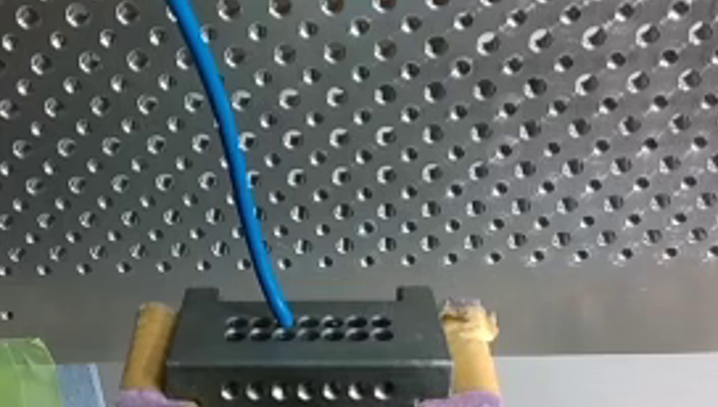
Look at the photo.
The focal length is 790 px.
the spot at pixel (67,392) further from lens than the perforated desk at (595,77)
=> Yes
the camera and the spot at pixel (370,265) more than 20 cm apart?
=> Yes
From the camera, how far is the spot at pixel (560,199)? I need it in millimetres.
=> 362 mm
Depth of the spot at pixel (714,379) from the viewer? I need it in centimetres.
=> 44.7 cm
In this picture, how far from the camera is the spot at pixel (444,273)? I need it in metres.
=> 0.387 m
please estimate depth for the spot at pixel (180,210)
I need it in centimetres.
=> 36.2 cm
